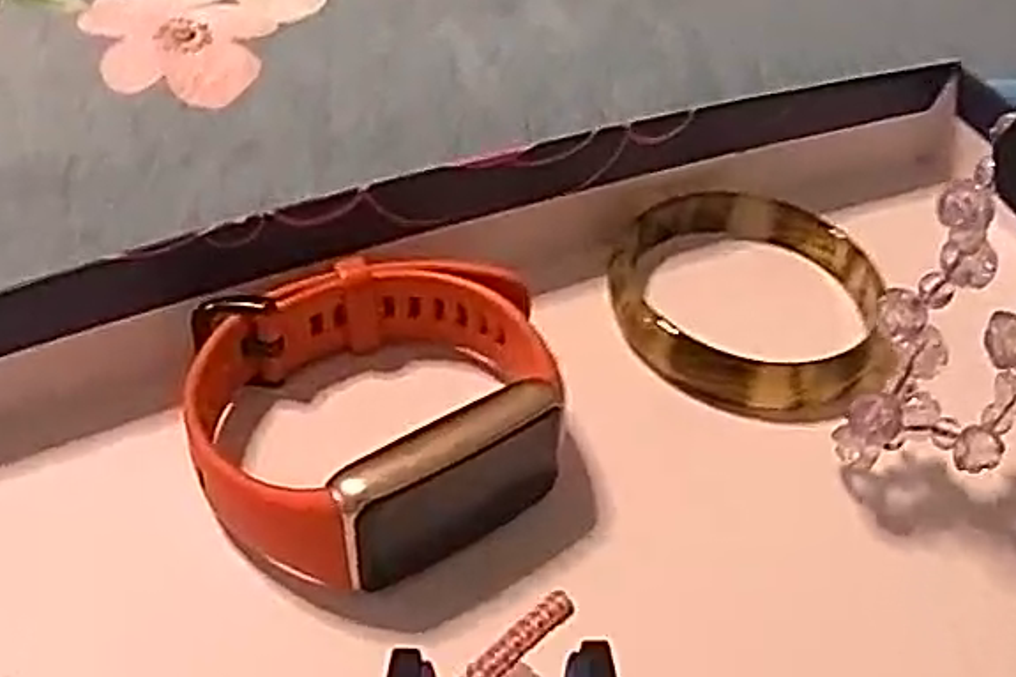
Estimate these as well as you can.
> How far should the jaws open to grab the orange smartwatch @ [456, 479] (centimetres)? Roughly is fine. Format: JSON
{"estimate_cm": 6}
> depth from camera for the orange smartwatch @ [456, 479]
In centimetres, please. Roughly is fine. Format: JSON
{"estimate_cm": 17}
